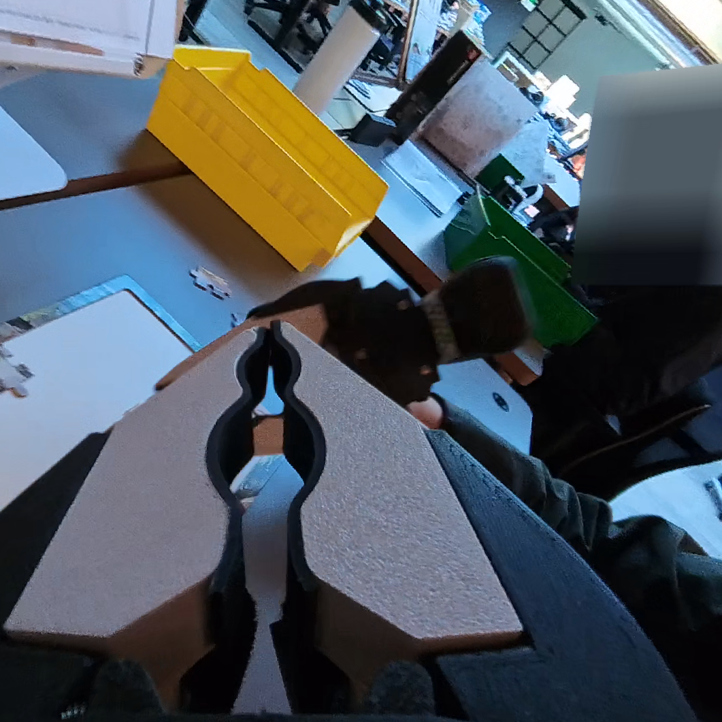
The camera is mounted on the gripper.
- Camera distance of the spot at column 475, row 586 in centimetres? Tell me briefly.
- About 7.2 centimetres.
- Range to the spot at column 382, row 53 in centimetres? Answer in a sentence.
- That's 480.1 centimetres.
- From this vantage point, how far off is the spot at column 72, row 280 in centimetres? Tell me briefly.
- 41.9 centimetres from the camera.
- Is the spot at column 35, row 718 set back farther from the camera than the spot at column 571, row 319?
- no
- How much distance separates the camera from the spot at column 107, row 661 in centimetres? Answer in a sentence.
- It's about 5.8 centimetres away.
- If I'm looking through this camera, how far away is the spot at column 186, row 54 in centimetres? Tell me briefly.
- Estimated at 63.3 centimetres.
